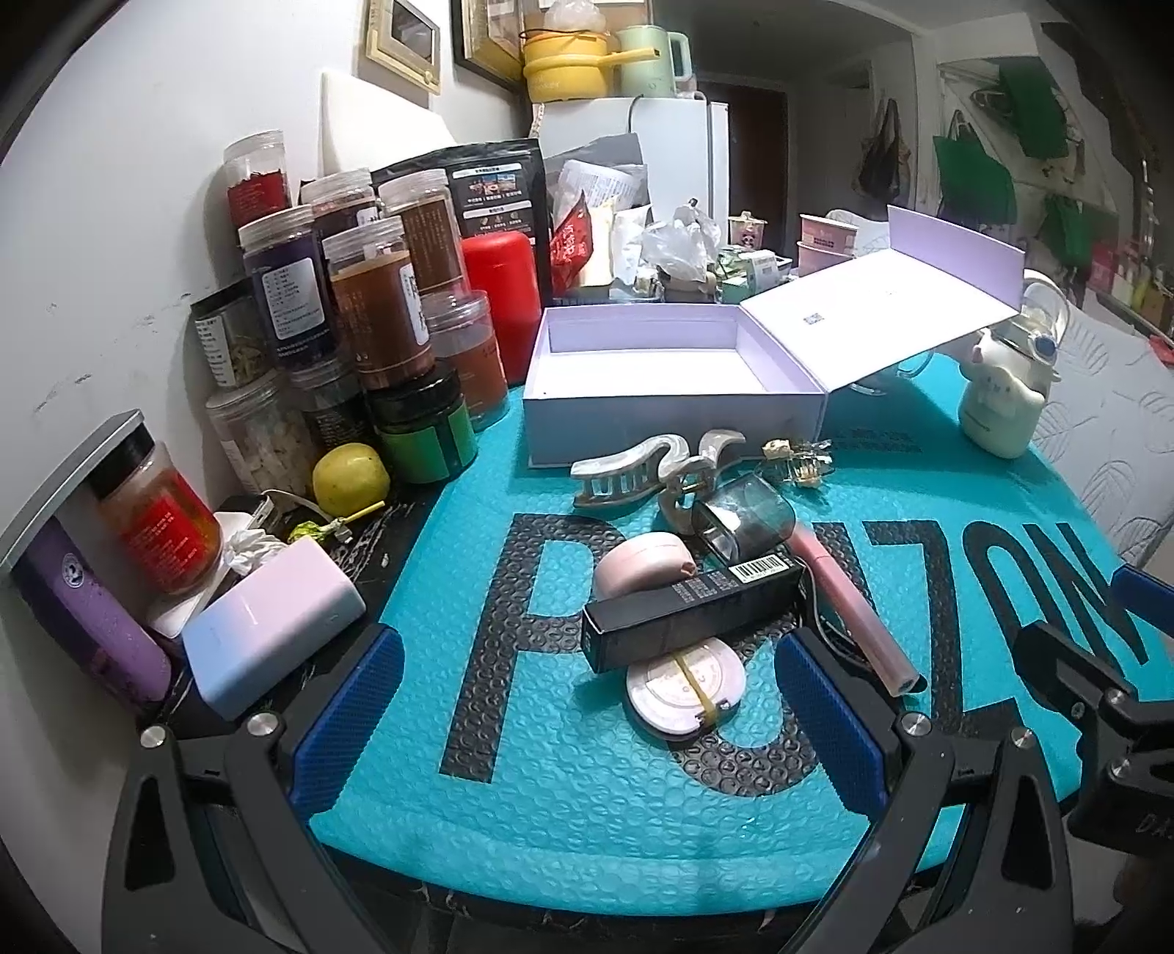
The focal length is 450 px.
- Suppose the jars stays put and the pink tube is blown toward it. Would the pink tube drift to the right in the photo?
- No
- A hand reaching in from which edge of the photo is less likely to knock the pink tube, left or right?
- Left
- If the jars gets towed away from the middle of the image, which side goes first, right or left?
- Left
